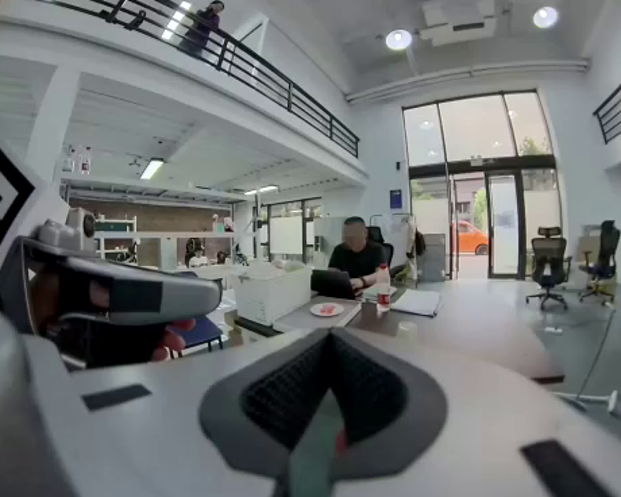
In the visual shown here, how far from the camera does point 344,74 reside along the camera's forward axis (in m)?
3.845

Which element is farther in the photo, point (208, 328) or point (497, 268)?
point (497, 268)

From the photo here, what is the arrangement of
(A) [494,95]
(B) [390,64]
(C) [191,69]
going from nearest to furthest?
1. (C) [191,69]
2. (A) [494,95]
3. (B) [390,64]

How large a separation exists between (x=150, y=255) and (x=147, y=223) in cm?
93.3

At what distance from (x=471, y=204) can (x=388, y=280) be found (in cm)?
412.7

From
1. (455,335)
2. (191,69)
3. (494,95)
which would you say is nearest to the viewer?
(455,335)

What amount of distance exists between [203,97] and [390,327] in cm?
245.0

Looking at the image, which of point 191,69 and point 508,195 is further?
point 508,195

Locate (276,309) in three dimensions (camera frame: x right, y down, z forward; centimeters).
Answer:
(-14.6, 25.9, 85.1)

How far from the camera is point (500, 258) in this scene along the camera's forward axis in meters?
3.185

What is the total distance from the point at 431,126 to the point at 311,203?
3747 millimetres

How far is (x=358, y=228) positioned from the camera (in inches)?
58.23

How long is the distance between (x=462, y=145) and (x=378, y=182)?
6.949ft

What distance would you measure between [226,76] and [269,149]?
1.110m

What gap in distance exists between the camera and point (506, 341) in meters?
0.485

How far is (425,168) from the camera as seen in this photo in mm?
3886

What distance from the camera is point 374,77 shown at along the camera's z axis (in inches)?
153.13

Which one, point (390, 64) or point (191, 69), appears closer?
point (191, 69)

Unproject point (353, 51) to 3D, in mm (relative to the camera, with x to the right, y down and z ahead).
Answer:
(899, -4635, 3463)

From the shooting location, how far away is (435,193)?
386.5cm

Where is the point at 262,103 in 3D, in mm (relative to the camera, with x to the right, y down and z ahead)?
(-626, -1745, 2104)

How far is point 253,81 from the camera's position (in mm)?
2365

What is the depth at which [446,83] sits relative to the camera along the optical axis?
3.085 metres
